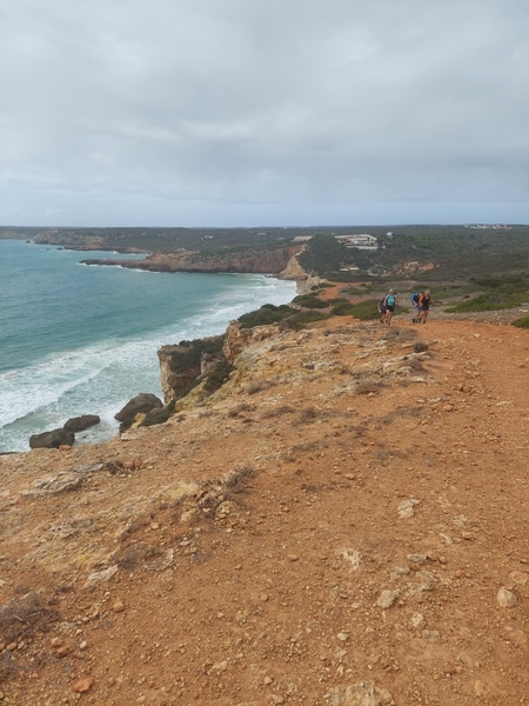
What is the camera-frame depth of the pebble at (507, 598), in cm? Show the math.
Edge pixels: (505, 587), (505, 608)
Physical size across the view: about 21.8 cm
Size in the image = 608 - 587 = 21 px
Focal length: about 430 px
Distance = focal length * physical size / size in the image = 430 * 21.8 / 21 = 446.4 cm
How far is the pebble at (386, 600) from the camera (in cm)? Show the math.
Edge pixels: (377, 599), (398, 599)
Physical size across the view: about 22.2 cm
Size in the image = 398 - 377 = 21 px
Distance = focal length * physical size / size in the image = 430 * 22.2 / 21 = 454.6 cm
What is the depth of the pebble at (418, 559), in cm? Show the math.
Edge pixels: (406, 558), (427, 559)
Physical size across the view: about 24.7 cm
Size in the image = sqrt((427 - 406)^2 + (559 - 558)^2) = 21 px
Distance = focal length * physical size / size in the image = 430 * 24.7 / 21 = 505.8 cm
